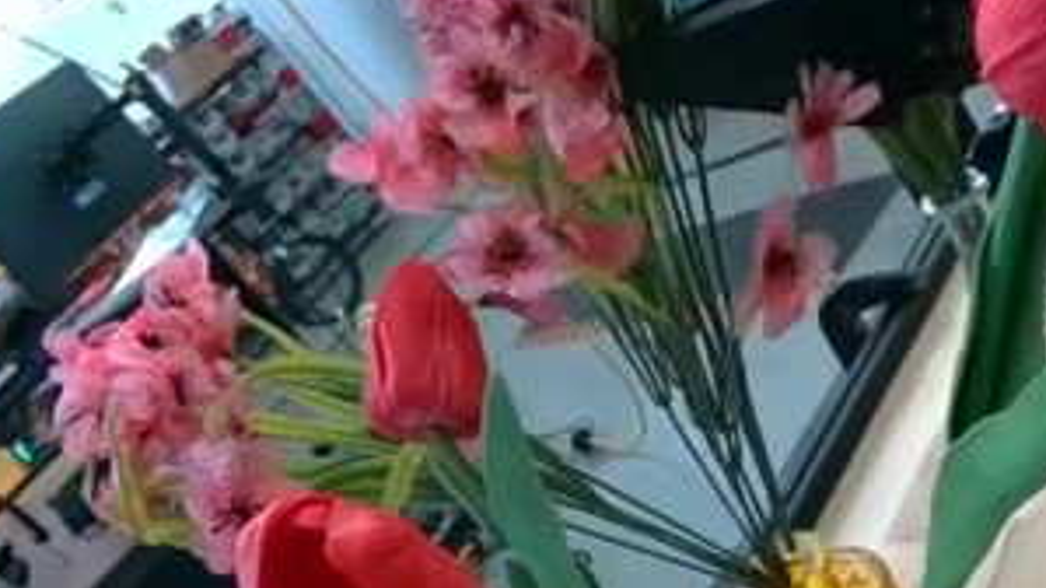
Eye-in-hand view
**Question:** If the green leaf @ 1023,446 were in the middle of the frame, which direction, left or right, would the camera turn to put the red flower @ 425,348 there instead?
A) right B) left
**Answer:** B

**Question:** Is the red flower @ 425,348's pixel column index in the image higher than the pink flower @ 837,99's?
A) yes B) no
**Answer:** B

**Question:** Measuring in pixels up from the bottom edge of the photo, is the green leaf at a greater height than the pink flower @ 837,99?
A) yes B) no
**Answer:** B

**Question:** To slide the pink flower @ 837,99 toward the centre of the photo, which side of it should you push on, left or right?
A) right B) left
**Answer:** A

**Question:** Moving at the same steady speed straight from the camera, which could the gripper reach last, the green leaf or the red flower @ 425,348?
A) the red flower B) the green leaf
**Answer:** A

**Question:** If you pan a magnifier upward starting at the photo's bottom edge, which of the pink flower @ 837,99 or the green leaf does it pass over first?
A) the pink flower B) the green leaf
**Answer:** B

